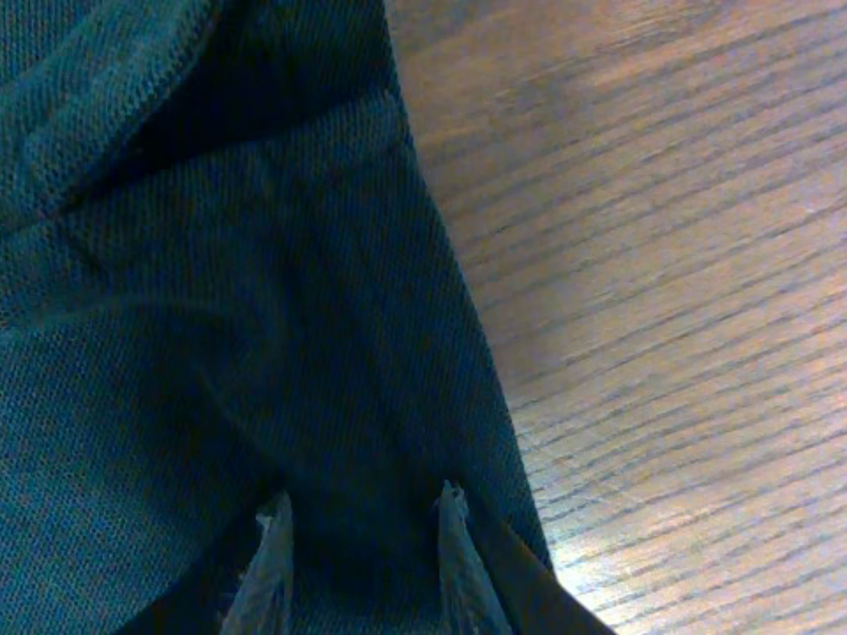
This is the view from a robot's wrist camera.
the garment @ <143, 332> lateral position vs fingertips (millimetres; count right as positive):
-35
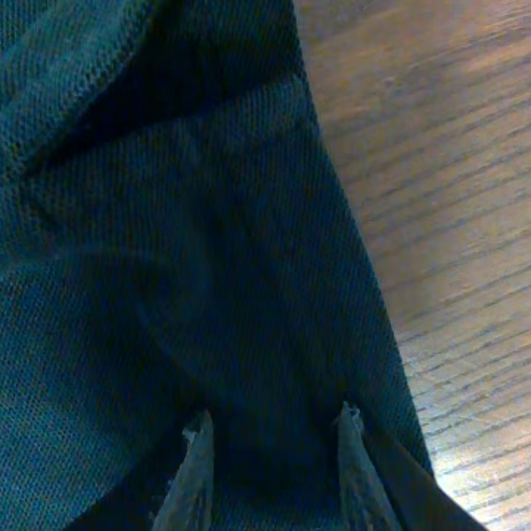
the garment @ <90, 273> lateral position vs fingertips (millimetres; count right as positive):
-35
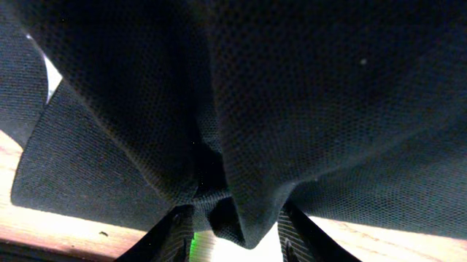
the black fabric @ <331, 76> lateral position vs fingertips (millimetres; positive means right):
23
